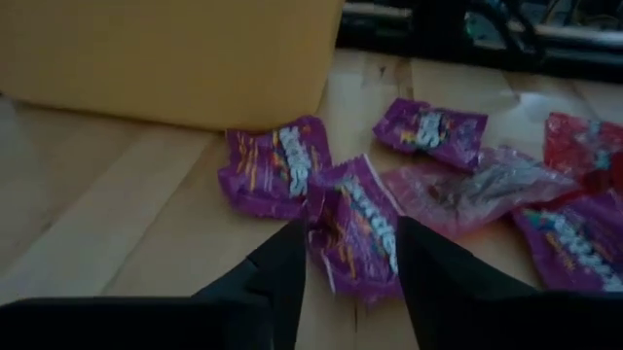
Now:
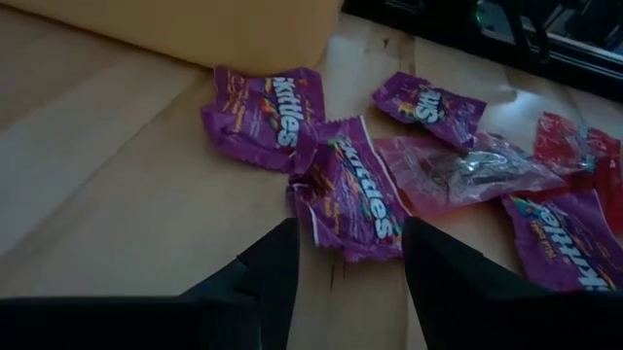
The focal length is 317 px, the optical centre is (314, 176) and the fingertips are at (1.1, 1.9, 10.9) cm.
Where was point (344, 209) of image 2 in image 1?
[357, 251]
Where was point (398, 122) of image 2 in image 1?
[402, 152]
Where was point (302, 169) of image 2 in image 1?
[315, 216]
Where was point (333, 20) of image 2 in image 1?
[327, 60]
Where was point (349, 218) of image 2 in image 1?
[363, 259]
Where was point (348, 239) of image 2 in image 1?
[365, 280]
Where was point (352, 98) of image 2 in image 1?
[357, 135]
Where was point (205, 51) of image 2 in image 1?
[215, 115]
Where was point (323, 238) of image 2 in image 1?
[339, 286]
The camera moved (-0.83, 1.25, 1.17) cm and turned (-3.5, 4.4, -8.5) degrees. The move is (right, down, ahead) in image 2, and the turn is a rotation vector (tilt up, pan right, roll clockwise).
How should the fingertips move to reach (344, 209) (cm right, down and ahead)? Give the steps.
Same point in image 1: (357, 251)
Lens distortion: small
Corrected for the turn = (357, 251) rotated by (3.5, -4.4, 8.5) degrees = (322, 234)
Disparity in y = 234 - 209 = 25 px
Pixels from centre = 234 - 176 = 58 px
Depth = (focal length · move down - pixels from centre · move ahead) / disparity = (317 · 1.25 - 58 · 1.17) / 25 = (396.25 - 67.86) / 25 = 328.39 / 25 = 13.1 cm
Right of the camera = (x - centre x) · depth / focal length = (344 - 314) · 13.1 / 317 = 1.2 cm
Down from the camera = (y - centre y) · depth / focal length = (209 - 176) · 13.1 / 317 = 1.4 cm
From the fingertips = (right, down, depth) - fingertips = (1.2, 1.4, 13.1) - (1.1, 1.9, 10.9) = (0.1, -0.5, 2.2) cm
Between the fingers? no
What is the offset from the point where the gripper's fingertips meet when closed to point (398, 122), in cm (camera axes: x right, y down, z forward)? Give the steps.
Same point in image 1: (402, 152)
Lens distortion: small
Corrected for the turn = (402, 152) rotated by (3.5, -4.4, 8.5) degrees = (381, 144)
Disparity in y = 144 - 122 = 22 px
Pixels from centre = 144 - 176 = -32 px
Depth = (focal length · move down - pixels from centre · move ahead) / disparity = (317 · 1.25 - (-32) · 1.17) / 22 = (396.25 - (-37.44)) / 22 = 433.69 / 22 = 19.7 cm
Right of the camera = (x - centre x) · depth / focal length = (398 - 314) · 19.7 / 317 = 5.2 cm
Down from the camera = (y - centre y) · depth / focal length = (122 - 176) · 19.7 / 317 = -3.4 cm
From the fingertips = (right, down, depth) - fingertips = (5.2, -3.4, 19.7) - (1.1, 1.9, 10.9) = (4.1, -5.3, 8.8) cm
Between the fingers? no
